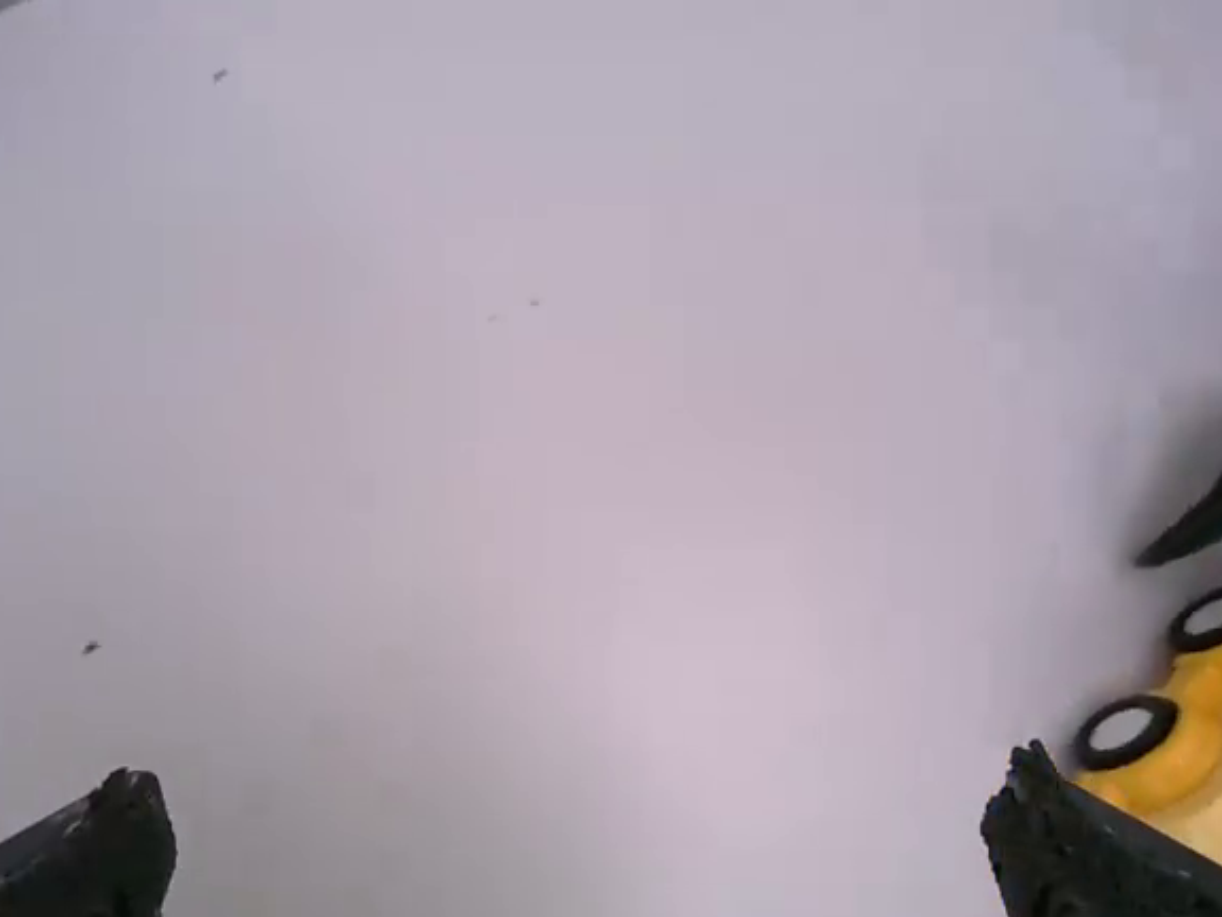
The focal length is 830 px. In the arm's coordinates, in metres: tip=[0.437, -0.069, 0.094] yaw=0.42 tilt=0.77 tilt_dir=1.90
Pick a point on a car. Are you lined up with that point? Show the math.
Car: at (1167, 744)
Where the gripper would land if lowered straight down: (526, 799)
Offset right in the image ≈ 0.161 m
Offset up in the image ≈ 0.012 m
Image right, in the arm's axes = (cos(yaw), sin(yaw)) = (cos(0.42), sin(0.42)) = (0.913, 0.408)
Image up, in the arm's axes = (-sin(yaw), cos(yaw)) = (-0.408, 0.913)
Move = offset right × image right + offset up × image up = 0.161 × (0.913, 0.408) + 0.012 × (-0.408, 0.913) = (0.142, 0.077) m
Goal = tip + move = (0.437, -0.069) + (0.142, 0.077) = (0.579, 0.008) m
Length of the move = √(0.142² + 0.077²) = 0.162 m
Lined up (within 0.02 m)? 0.162 ≥ 0.02, so no
